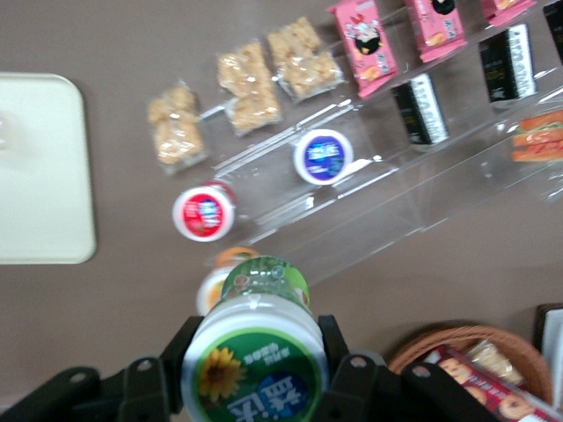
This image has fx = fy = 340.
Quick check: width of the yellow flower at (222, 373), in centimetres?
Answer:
About 1.4 cm.
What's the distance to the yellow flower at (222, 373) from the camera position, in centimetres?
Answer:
About 12.0 cm.
